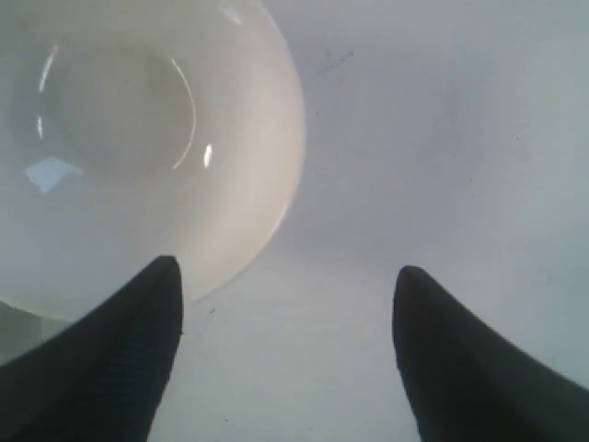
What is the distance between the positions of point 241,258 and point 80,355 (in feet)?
0.405

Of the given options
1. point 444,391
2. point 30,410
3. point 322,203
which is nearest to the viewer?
point 30,410

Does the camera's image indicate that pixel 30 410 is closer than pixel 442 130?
Yes

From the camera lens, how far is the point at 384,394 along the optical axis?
0.769 ft

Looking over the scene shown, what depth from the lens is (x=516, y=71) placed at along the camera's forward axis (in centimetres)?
22.0

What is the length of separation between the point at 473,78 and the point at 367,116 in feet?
0.188

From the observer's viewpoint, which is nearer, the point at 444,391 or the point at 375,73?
the point at 444,391

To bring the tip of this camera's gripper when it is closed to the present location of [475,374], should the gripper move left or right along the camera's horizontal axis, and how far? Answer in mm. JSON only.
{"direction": "right", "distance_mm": 31}

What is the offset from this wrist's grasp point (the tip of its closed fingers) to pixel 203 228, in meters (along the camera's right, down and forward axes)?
(-0.038, -0.020, 0.075)

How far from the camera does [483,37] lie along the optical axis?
21.1 centimetres

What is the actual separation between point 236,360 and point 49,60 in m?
0.147

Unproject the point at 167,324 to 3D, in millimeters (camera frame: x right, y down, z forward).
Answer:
(-27, 26, 98)

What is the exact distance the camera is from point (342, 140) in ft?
0.651

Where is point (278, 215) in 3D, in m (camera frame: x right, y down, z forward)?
(-0.007, 0.006, 0.200)

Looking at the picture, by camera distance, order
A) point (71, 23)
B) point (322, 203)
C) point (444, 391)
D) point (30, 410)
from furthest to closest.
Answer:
1. point (322, 203)
2. point (71, 23)
3. point (444, 391)
4. point (30, 410)

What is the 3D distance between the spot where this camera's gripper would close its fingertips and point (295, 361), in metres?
0.108

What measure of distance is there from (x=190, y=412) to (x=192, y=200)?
3.94 inches

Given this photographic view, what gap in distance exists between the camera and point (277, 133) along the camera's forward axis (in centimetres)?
19.2

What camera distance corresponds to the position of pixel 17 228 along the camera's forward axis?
17.5 centimetres

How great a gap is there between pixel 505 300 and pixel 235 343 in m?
0.143

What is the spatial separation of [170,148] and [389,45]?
10.3cm

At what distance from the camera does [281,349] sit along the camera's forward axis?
0.215 meters

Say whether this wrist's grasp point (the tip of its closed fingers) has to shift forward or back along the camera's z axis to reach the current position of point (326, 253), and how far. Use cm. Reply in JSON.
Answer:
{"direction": "forward", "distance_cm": 8.9}

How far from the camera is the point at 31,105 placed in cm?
17.2

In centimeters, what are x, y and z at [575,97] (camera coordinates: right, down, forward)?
(14.4, -5.3, 23.3)

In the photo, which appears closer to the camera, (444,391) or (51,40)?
(444,391)

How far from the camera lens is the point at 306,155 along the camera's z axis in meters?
0.196
